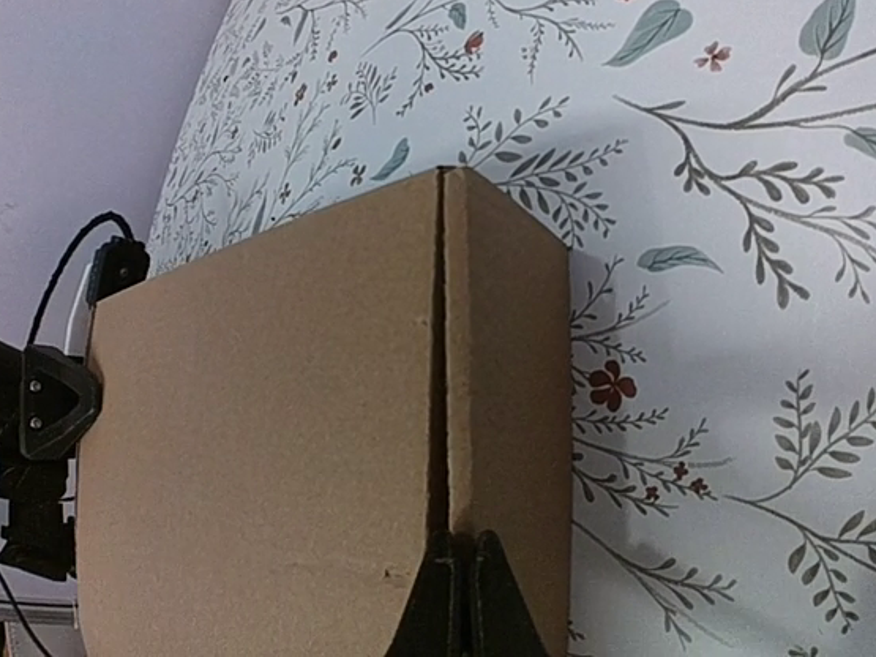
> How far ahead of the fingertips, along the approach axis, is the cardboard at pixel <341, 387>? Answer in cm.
4.1 cm
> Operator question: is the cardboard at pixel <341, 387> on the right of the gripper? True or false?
false
